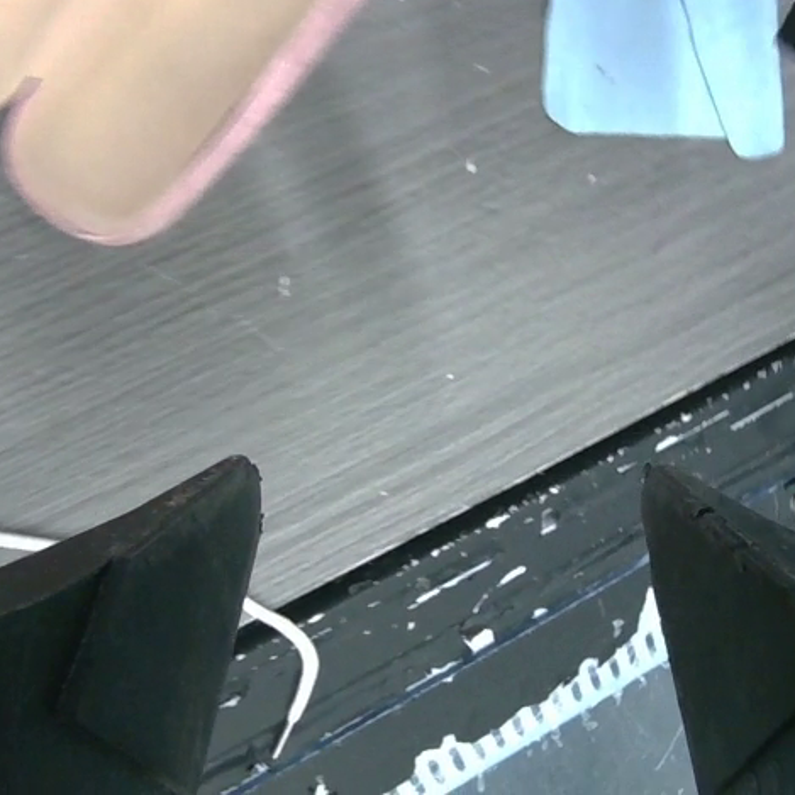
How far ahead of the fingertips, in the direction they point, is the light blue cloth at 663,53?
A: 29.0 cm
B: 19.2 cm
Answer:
B
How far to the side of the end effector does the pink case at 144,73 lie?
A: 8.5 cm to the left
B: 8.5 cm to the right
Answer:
A
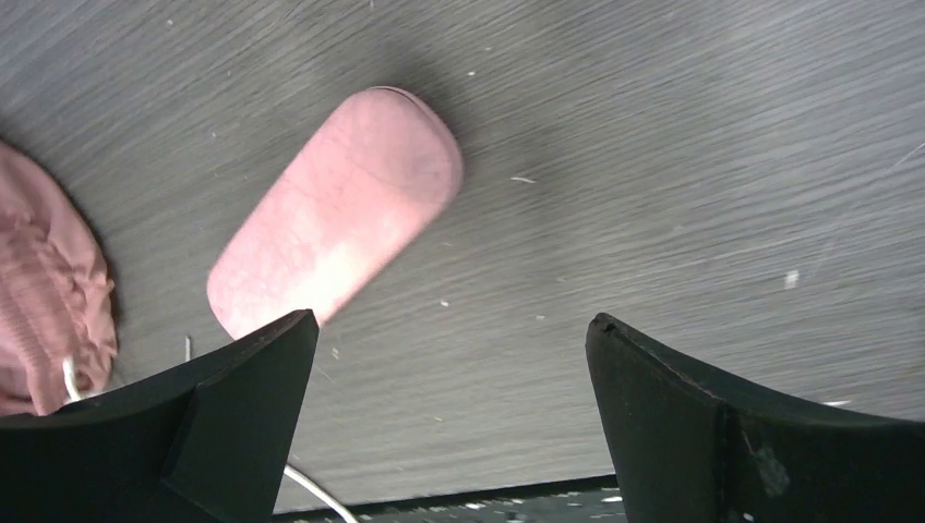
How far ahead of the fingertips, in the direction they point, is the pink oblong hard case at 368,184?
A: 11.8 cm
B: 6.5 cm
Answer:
B
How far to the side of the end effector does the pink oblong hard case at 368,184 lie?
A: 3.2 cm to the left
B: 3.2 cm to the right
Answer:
A
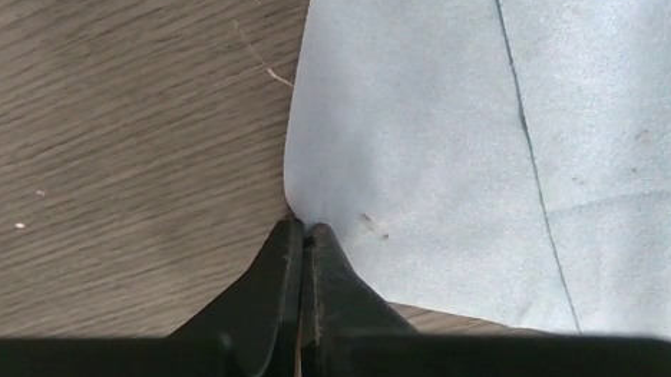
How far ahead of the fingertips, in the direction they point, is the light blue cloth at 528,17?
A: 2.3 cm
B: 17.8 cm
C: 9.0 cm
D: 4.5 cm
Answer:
A
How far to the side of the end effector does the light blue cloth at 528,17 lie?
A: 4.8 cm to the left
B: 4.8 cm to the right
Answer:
B
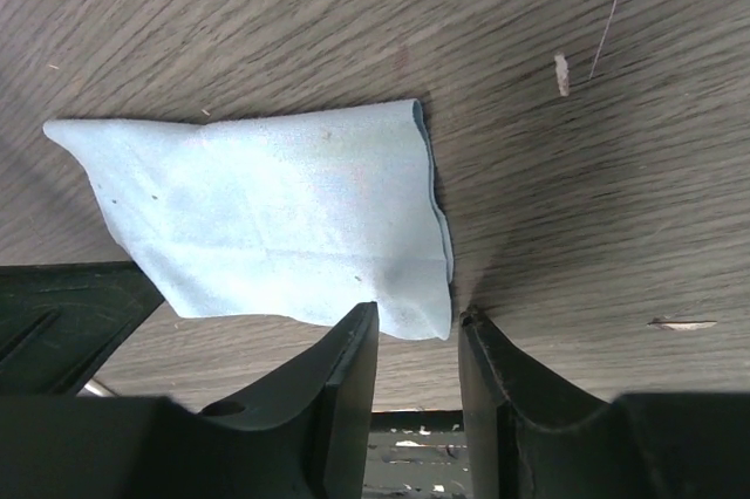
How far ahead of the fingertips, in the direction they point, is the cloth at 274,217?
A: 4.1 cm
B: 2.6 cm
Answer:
B
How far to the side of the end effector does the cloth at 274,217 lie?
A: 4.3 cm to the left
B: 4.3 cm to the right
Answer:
A
